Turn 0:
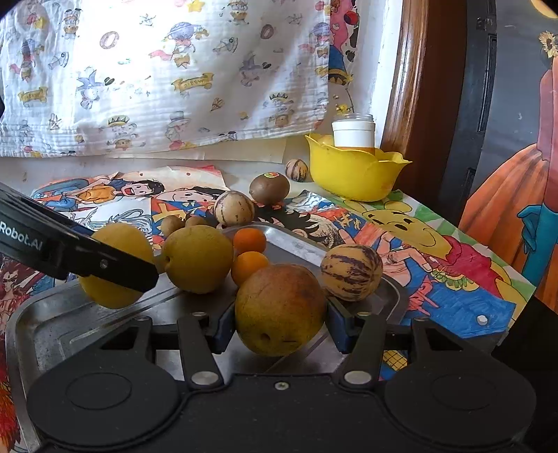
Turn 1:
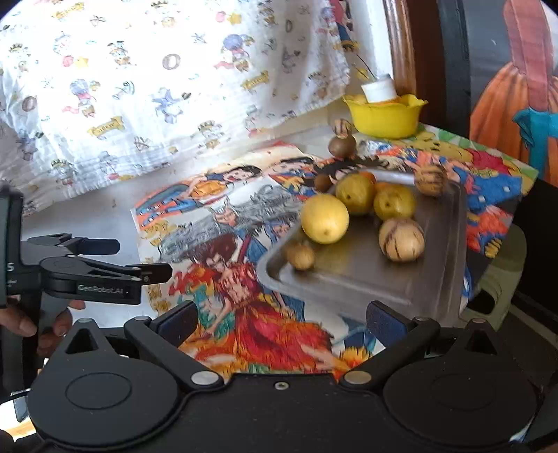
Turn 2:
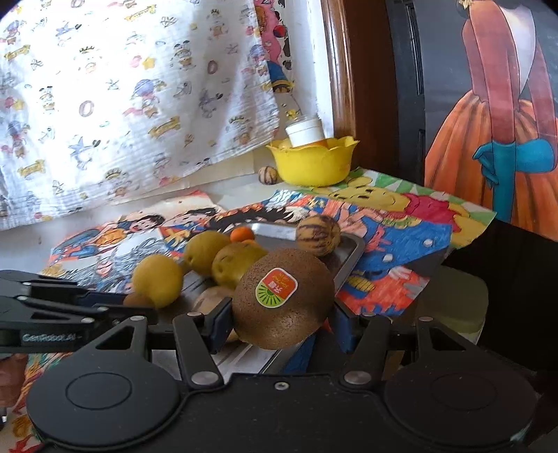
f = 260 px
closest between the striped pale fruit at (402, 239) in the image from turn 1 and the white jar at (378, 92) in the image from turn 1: the striped pale fruit
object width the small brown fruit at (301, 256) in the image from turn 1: 3.1 centimetres
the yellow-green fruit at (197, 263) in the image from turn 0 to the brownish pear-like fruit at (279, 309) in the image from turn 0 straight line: 9.1 centimetres
